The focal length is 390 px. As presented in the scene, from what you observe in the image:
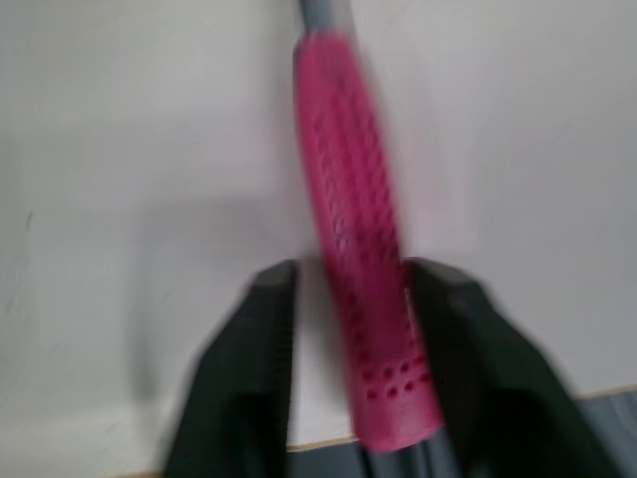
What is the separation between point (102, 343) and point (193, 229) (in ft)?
0.13

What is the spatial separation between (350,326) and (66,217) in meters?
0.08

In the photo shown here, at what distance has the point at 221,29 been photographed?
3.95 inches

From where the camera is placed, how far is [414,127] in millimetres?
104

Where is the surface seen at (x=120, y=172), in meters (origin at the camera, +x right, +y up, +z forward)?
(-0.051, 0.018, 0.101)

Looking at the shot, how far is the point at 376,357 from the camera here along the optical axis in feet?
0.31

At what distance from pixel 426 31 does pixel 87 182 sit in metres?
0.10

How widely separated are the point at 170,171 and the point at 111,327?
4.4 cm

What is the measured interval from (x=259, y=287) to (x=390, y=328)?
3.5cm

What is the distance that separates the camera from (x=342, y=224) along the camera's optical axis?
0.309 feet

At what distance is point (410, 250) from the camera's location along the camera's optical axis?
0.343 feet

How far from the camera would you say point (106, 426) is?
10.3 centimetres

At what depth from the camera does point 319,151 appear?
92mm

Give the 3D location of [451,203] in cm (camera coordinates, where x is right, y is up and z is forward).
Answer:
(3.6, 1.0, 10.5)

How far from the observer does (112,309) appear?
102 millimetres

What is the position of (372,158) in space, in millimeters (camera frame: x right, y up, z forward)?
(13, 20, 94)

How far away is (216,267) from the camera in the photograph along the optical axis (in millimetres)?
102
